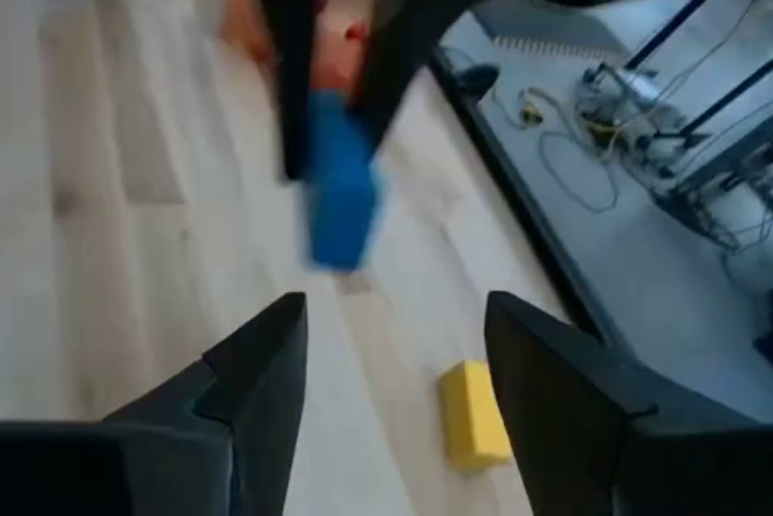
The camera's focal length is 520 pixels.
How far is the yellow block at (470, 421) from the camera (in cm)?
32.7
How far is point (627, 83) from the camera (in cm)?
342.2
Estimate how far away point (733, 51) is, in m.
3.398
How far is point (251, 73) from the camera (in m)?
0.483
